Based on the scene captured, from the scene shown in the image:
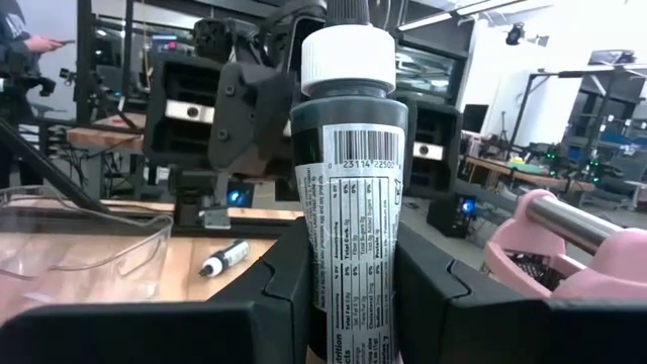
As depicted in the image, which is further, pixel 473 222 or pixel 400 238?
pixel 473 222

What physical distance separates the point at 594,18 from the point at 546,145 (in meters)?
2.384

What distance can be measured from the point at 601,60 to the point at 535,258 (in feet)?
18.917

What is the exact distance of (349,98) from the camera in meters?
0.078

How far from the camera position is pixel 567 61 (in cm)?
463.1

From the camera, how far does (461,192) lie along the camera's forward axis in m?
3.420

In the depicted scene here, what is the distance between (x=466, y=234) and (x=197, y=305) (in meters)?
3.832

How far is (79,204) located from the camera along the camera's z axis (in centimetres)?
57.9

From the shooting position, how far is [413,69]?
5.337 metres

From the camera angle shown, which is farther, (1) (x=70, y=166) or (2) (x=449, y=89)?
(2) (x=449, y=89)

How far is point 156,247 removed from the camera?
16.71 inches

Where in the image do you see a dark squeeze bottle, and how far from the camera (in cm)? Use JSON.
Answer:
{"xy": [350, 203], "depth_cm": 7.9}

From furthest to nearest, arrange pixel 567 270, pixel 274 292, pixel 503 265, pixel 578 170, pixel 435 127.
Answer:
pixel 578 170 > pixel 567 270 > pixel 503 265 > pixel 435 127 > pixel 274 292

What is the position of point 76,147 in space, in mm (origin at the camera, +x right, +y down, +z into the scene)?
(-1105, -146, 1470)

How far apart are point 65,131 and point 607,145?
565.1cm

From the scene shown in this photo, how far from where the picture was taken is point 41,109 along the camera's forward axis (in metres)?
1.589

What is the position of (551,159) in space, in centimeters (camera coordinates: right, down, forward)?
(222.0, -19.5, 314.9)

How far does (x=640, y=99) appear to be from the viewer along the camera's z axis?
4177 mm
